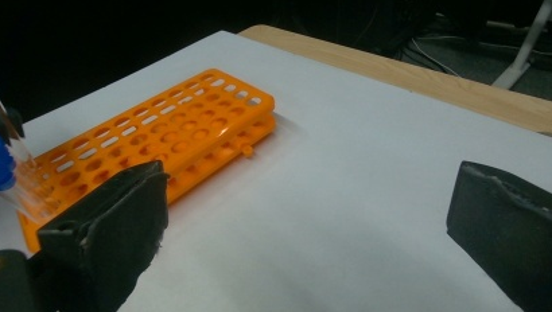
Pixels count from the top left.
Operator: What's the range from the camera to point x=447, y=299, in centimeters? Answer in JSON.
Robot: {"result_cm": 19.8}
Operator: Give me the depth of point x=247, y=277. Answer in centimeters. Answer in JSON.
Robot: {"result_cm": 22.6}
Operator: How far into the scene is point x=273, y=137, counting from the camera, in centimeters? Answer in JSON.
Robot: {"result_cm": 33.9}
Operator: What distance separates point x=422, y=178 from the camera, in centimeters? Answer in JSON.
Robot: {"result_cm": 27.1}
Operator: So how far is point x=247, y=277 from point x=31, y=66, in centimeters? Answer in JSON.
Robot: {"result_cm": 100.1}
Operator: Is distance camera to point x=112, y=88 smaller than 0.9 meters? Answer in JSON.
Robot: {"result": true}
